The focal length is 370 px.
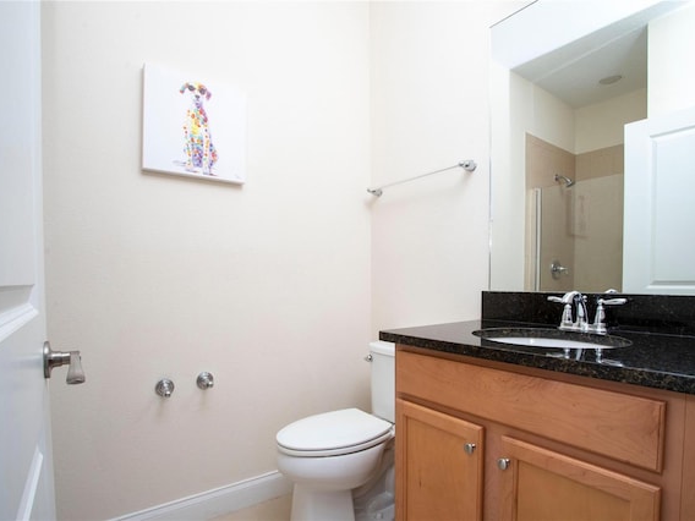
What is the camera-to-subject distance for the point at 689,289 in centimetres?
100

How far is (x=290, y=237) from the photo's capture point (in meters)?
1.81

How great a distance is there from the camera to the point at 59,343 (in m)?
1.31

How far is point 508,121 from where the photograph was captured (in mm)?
1440

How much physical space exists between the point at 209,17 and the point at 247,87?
11.7 inches

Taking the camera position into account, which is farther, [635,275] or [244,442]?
[244,442]

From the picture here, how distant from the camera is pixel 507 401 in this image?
0.84 metres

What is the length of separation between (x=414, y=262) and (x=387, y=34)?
123cm

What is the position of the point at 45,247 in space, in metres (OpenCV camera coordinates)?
(-1.03, -0.04, 1.29)

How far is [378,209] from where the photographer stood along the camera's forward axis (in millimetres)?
2036

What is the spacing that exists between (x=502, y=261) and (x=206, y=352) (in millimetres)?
1275

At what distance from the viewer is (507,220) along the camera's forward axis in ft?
4.74

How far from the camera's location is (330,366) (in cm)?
193

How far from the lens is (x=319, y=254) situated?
190 cm

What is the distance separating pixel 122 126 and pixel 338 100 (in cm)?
104

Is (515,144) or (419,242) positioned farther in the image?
(419,242)

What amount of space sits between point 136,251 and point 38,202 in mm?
888

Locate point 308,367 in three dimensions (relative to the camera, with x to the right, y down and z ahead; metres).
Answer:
(-0.19, 0.54, 1.86)

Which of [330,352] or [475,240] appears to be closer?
[475,240]

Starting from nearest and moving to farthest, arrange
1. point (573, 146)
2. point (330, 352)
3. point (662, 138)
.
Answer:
point (662, 138), point (573, 146), point (330, 352)

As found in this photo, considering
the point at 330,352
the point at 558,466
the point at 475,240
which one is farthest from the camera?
the point at 330,352

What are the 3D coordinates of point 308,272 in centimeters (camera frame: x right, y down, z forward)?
(-19, 6, 186)

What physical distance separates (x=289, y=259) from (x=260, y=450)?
883 millimetres
